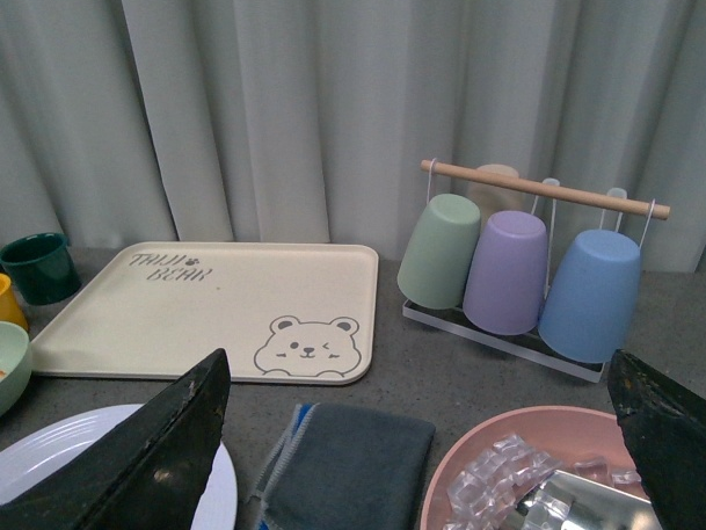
### how much up/down does the arm need to go, in the gripper's frame, to face the plate located at x=48, y=449 straight on
Use a full sentence.
To bring the jaws onto the plate located at x=48, y=449 vertically in the wrist view, the gripper should travel 10.8 inches down.

### Forward gap along the tool axis between gripper tips and the plate located at x=48, y=449? Use a full sentence.
The forward offset of the plate located at x=48, y=449 from the gripper's fingertips along the gripper's pointing direction is 7.2 inches.

### For alignment with the plate located at x=48, y=449, is a rightward move of the end effector required? Answer yes or no.
No

